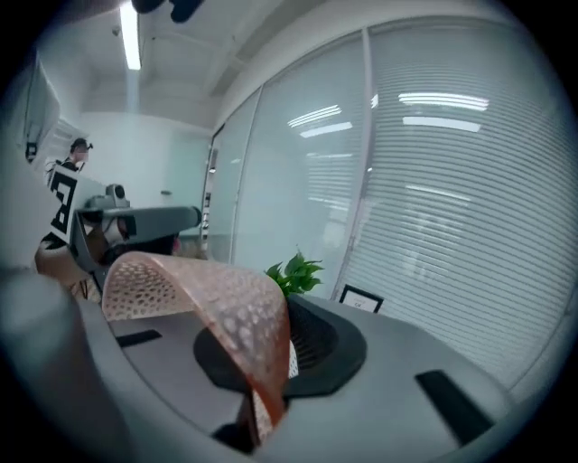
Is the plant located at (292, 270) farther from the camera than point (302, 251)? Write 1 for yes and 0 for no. 0
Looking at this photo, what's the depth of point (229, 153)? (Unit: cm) That's 152 cm.
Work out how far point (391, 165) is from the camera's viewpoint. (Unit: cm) 41 cm, roughly.
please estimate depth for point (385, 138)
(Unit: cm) 41 cm, roughly.
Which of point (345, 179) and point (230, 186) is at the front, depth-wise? It's point (345, 179).
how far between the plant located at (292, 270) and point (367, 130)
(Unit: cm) 65 cm
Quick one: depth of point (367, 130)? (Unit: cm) Depth: 45 cm.
